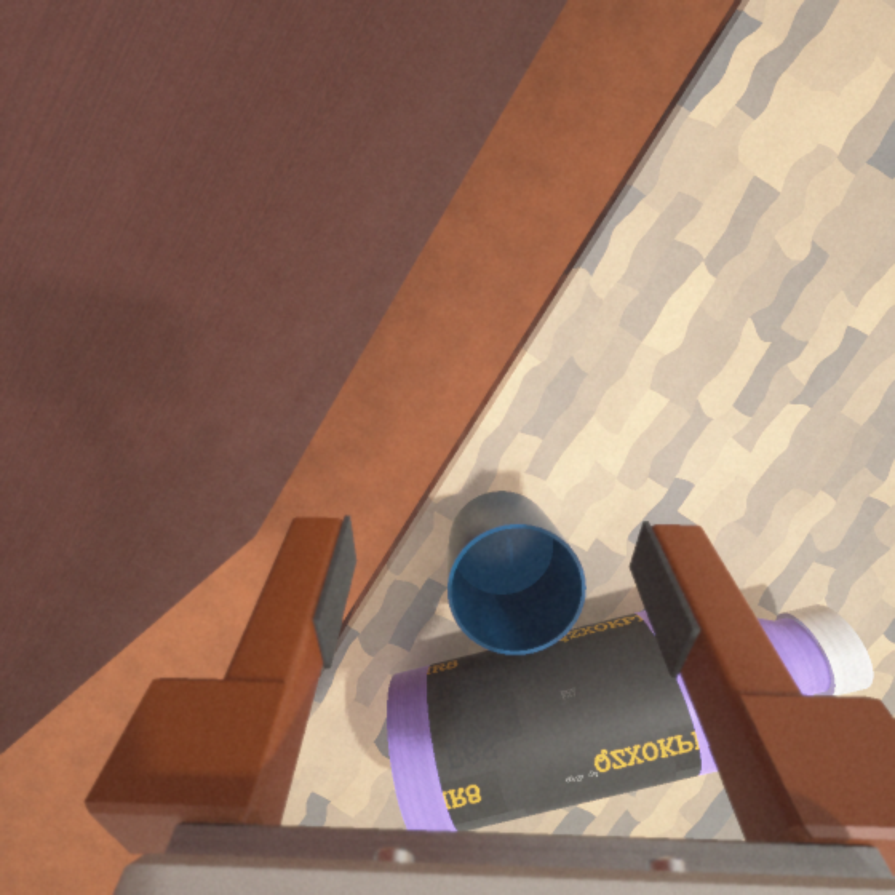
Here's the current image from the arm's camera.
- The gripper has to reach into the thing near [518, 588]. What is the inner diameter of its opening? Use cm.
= 4
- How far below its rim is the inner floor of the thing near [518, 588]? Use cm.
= 4
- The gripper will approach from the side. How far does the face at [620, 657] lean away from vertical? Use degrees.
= 25
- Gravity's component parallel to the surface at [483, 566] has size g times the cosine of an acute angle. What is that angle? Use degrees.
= 90
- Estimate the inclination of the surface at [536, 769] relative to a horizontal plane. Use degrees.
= 10
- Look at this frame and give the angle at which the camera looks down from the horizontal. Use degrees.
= 81
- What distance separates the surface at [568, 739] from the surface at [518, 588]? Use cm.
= 6
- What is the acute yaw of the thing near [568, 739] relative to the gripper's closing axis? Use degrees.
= 16
